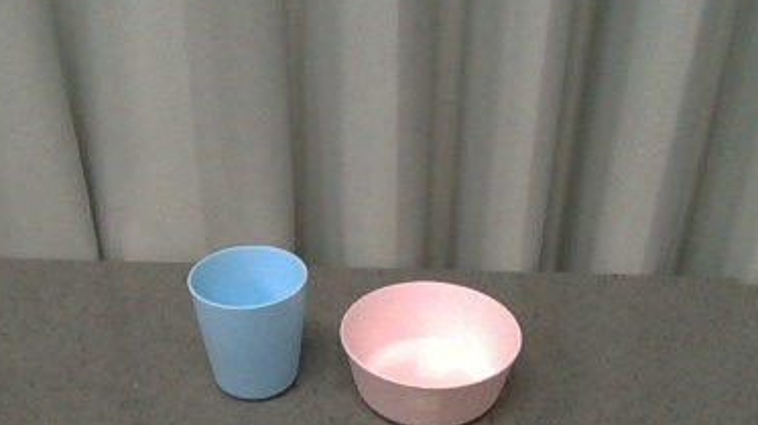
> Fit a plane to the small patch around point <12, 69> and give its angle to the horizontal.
Roughly 88 deg
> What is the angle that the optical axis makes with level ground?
Roughly 26 deg
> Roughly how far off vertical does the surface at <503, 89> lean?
Roughly 1 deg
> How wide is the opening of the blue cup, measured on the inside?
Roughly 7.6 centimetres
